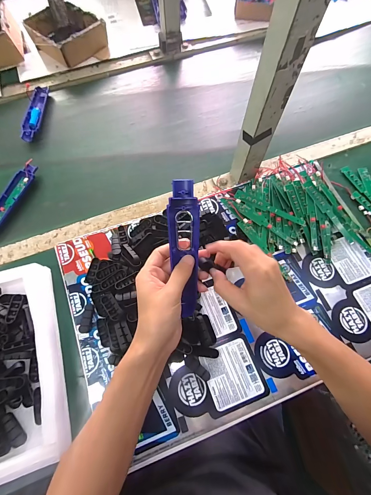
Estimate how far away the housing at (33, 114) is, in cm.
59.4
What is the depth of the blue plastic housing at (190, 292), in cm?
32.0
